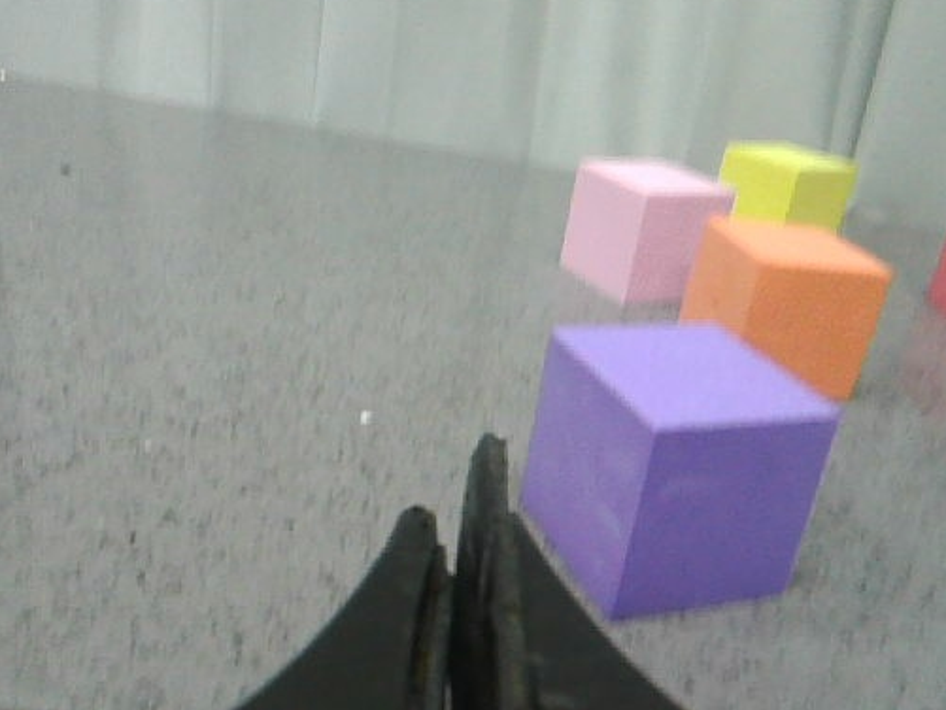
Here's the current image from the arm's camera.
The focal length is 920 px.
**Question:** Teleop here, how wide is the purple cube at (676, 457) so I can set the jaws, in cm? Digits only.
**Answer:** 8

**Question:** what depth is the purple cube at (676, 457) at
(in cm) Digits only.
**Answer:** 23

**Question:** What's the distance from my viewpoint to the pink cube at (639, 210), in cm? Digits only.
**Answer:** 47

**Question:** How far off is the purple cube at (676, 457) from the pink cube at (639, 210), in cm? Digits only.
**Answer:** 26

